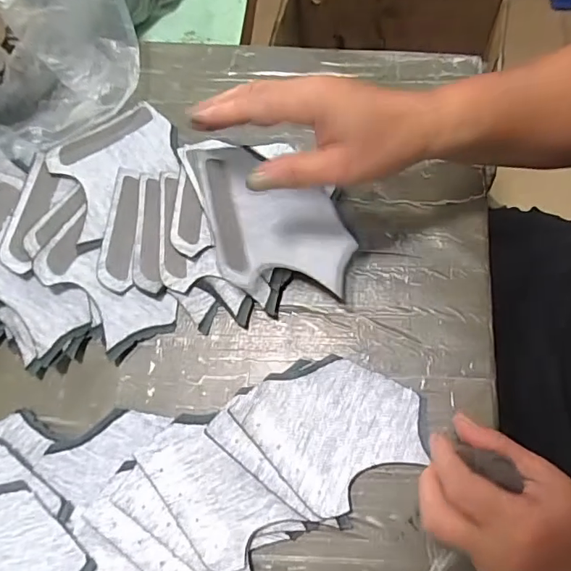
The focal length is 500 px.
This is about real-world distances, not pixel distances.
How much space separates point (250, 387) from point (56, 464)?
0.140 m

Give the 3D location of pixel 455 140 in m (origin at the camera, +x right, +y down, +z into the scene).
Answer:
(0.112, -0.095, 0.309)

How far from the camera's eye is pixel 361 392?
0.359 meters

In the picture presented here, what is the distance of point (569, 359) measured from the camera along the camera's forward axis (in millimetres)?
381

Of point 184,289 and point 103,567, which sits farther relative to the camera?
point 184,289

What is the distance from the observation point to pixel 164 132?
45.0 centimetres

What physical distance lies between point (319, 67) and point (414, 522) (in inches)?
15.23

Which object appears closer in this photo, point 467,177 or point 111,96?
point 467,177

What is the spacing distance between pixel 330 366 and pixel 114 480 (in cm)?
16.7

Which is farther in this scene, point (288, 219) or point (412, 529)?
point (288, 219)

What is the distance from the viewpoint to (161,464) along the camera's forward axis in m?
0.357

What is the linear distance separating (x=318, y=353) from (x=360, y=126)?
0.173 m

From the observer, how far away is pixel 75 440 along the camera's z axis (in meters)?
0.374

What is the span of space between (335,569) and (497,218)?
0.360 metres

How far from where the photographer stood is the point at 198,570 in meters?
0.334

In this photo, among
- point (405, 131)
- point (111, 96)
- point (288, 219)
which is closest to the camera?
point (405, 131)

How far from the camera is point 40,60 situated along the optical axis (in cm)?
46.5

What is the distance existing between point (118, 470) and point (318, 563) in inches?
5.94

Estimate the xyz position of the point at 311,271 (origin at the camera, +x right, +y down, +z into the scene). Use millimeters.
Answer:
(23, -11, 377)

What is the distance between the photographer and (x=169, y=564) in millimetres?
337

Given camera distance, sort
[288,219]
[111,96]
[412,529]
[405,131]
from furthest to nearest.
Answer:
[111,96] → [288,219] → [412,529] → [405,131]

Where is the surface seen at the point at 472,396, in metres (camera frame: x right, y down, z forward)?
(0.139, 0.081, 0.348)

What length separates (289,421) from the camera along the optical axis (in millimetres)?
356
